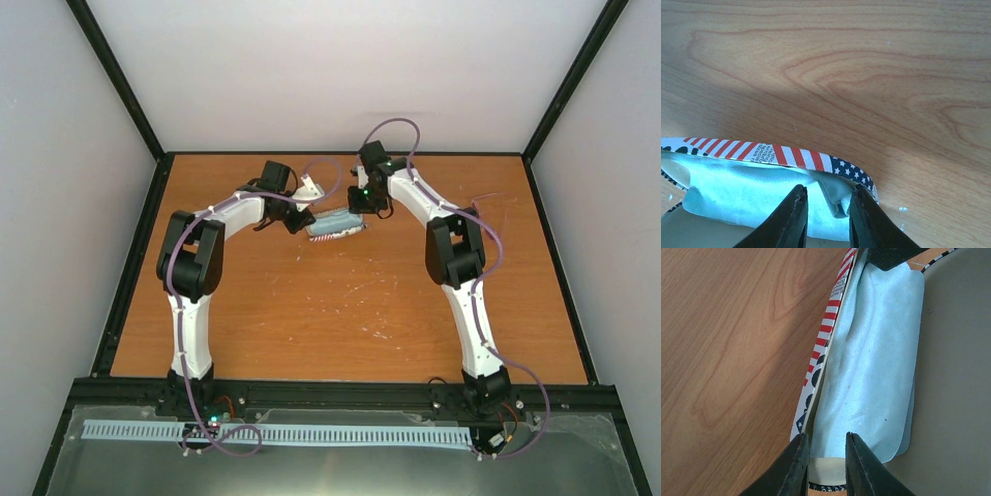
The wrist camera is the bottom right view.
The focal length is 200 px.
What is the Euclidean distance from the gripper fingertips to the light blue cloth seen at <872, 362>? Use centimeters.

The fingertips are 5.7 cm from the light blue cloth seen at <872, 362>.

